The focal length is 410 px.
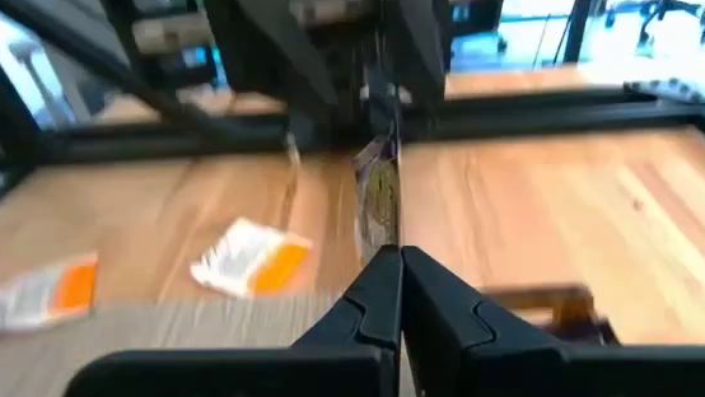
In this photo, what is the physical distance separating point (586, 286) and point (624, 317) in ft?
0.095

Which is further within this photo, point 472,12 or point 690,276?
point 690,276

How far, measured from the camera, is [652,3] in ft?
9.569

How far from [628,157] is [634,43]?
3112mm

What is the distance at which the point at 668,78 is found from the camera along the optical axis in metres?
0.459

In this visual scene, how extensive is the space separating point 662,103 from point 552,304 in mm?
351

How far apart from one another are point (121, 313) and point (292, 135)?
22.7 cm

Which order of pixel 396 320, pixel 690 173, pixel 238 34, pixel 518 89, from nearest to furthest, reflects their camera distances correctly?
pixel 396 320 < pixel 238 34 < pixel 690 173 < pixel 518 89

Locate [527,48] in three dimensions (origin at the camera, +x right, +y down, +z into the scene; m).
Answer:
(1.135, -0.971, 2.611)

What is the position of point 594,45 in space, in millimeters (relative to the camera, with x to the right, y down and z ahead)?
(1714, -1085, 2818)

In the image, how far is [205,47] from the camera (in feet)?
0.631

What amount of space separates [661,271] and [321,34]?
27.8cm

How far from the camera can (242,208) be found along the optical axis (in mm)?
388

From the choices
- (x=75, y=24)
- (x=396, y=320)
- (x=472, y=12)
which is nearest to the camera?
(x=396, y=320)

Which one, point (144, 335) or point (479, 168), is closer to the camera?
point (144, 335)

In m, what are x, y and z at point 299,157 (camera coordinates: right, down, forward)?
(-0.056, -0.044, 0.441)

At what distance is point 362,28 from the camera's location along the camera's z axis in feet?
0.676

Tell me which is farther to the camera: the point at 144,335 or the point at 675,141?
the point at 675,141

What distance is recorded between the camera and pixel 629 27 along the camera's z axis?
295.0cm

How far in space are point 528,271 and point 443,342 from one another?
25.3 cm

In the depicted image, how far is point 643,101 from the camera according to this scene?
0.438 metres

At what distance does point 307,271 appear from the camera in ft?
1.041

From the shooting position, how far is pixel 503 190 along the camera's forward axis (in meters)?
0.369
